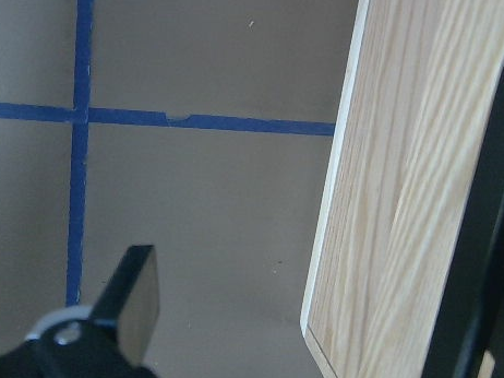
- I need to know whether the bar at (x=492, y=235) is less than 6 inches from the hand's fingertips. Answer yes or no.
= yes
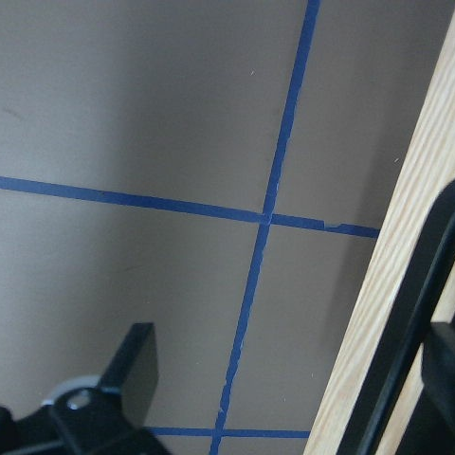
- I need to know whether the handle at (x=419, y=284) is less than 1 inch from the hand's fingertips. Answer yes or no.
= no
